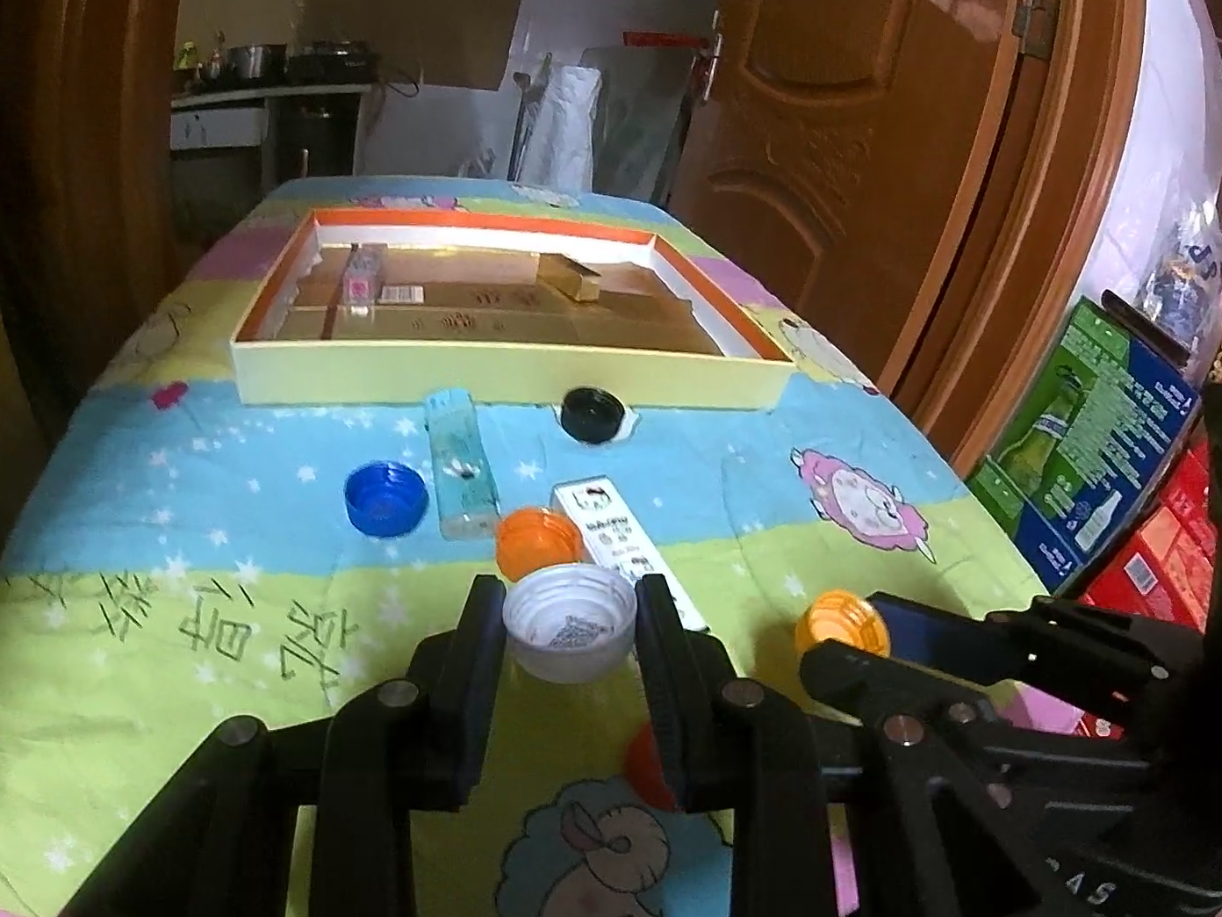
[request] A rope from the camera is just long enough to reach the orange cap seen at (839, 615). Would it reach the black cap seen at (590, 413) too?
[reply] no
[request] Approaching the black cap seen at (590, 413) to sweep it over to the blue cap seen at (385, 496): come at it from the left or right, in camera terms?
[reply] right
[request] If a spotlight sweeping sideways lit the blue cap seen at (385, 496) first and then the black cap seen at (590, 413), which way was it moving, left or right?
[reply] right
